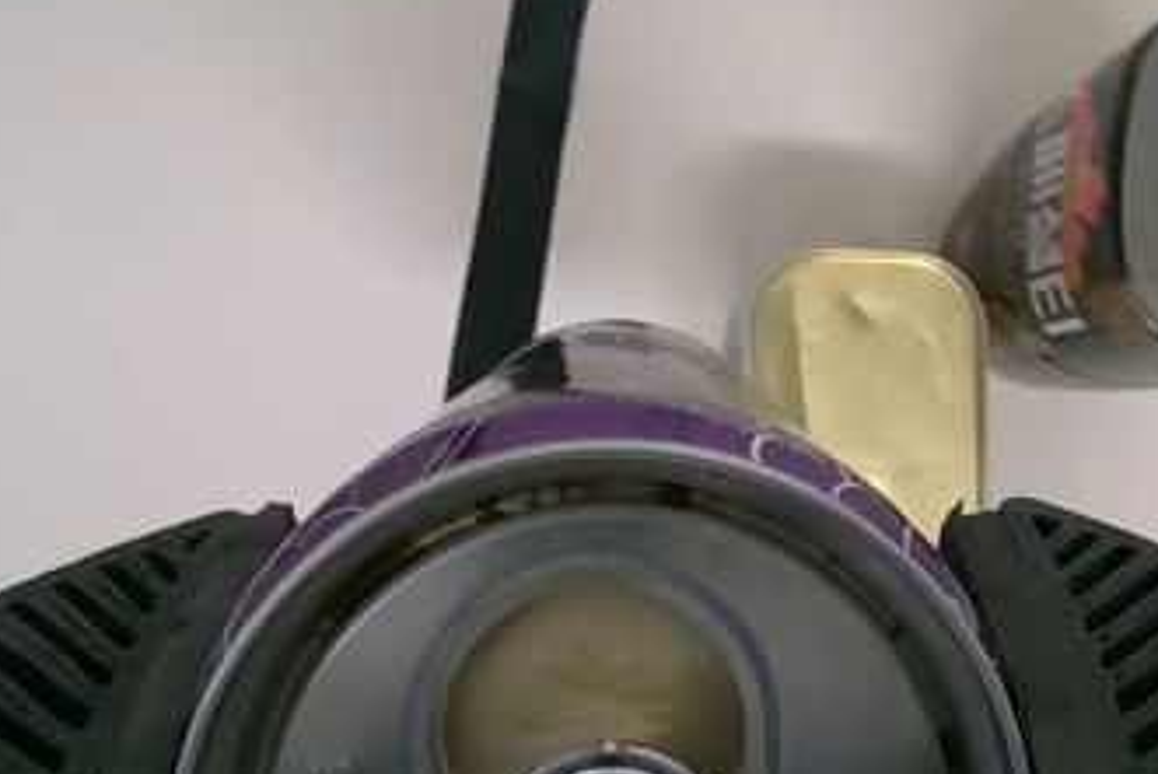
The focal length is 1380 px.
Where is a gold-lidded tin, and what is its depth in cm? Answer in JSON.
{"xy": [862, 337], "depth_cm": 31.1}
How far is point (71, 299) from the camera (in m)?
0.329
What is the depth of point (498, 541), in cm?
8.6
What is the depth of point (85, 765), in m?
0.085
